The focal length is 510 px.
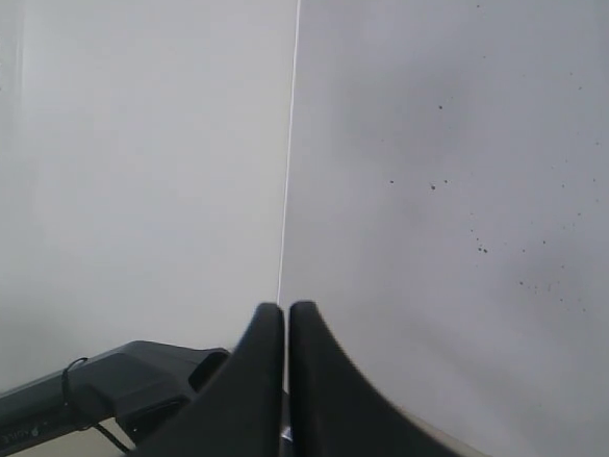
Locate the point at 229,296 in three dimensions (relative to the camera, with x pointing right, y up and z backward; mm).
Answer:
(-171, -154, -1174)

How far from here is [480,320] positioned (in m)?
0.851

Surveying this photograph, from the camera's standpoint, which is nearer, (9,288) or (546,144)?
(546,144)

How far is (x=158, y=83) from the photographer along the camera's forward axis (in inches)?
39.62

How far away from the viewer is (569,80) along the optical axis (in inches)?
29.24

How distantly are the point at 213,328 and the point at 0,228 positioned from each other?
481 mm

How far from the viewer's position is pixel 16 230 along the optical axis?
890 mm

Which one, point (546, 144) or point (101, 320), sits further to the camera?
point (101, 320)

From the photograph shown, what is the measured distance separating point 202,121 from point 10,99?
0.358 m

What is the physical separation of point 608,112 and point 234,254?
0.766 meters

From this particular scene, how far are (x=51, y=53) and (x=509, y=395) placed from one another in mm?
944

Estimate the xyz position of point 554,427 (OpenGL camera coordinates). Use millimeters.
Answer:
(356, -283, -767)

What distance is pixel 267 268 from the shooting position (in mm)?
1225

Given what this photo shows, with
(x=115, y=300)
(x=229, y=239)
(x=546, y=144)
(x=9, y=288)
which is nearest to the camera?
(x=546, y=144)

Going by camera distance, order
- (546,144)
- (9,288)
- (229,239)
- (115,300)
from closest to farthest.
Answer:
(546,144), (9,288), (115,300), (229,239)

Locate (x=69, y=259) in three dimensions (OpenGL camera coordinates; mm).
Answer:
(-436, -57, -950)

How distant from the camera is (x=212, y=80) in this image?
1079 millimetres

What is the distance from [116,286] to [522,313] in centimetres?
72.9

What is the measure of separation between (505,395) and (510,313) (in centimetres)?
12.6

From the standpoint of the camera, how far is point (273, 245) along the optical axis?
4.029 ft

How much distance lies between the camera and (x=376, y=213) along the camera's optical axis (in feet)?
3.342

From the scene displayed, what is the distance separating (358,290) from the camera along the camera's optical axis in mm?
1055
